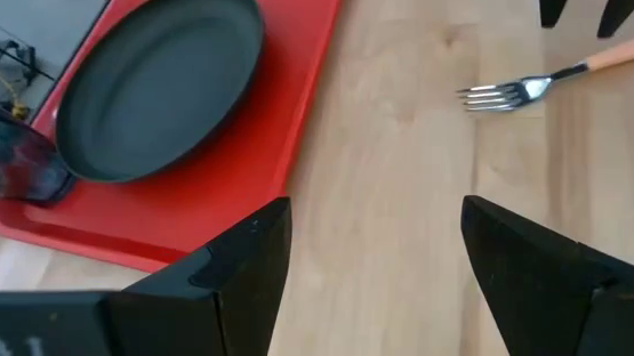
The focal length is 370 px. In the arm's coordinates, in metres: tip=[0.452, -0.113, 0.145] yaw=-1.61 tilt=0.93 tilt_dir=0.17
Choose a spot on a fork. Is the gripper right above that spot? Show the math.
Fork: at (572, 71)
Going straight down, the gripper lands at: (425, 302)
Error right in the picture ~ 0.124 m
Error up in the picture ~ 0.148 m
Picture right, in the arm's axes = (cos(yaw), sin(yaw)) = (cos(-1.61), sin(-1.61)) = (-0.039, -0.999)
Picture up, in the arm's axes = (-sin(yaw), cos(yaw)) = (0.999, -0.039)
Move = error right * picture right + error up * picture up = 0.124 * (-0.039, -0.999) + 0.148 * (0.999, -0.039) = (0.143, -0.130) m
Goal = tip + move = (0.452, -0.113) + (0.143, -0.130) = (0.595, -0.243) m
Distance to move = sqrt(0.143**2 + (-0.130)**2) = 0.193 m
Lined up (within 0.02 m)? 0.193 >= 0.02, so no
